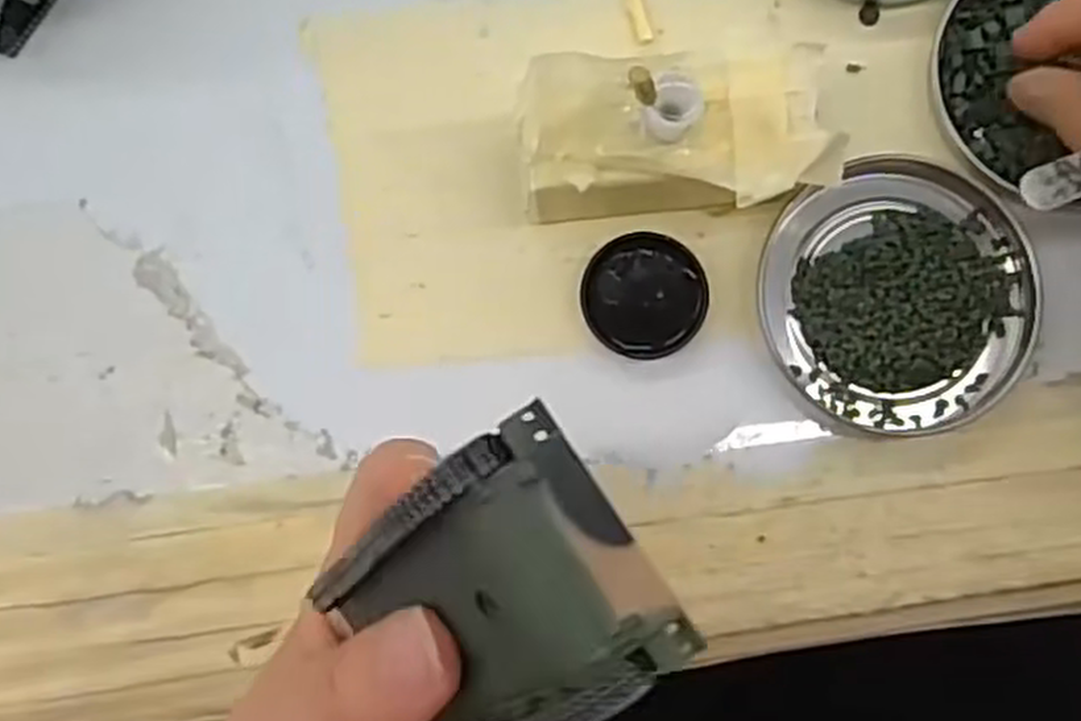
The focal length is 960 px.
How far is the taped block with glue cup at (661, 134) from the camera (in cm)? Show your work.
Opposite edges: (521, 161), (846, 138)
True span: about 9.0 cm
Apparent span = sqrt((846 - 521)^2 + (161 - 138)^2) = 326 px
Distance = focal length * true span / apparent span = 960 * 9.0 / 326 = 26.5 cm
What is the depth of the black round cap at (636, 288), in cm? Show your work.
Opposite edges: (578, 296), (710, 296)
True span: about 3.8 cm
Apparent span = 710 - 578 = 132 px
Distance = focal length * true span / apparent span = 960 * 3.8 / 132 = 27.6 cm
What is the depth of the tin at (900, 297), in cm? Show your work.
Opposite edges: (756, 297), (1040, 297)
True span: about 8.2 cm
Apparent span = 1040 - 756 = 284 px
Distance = focal length * true span / apparent span = 960 * 8.2 / 284 = 27.7 cm
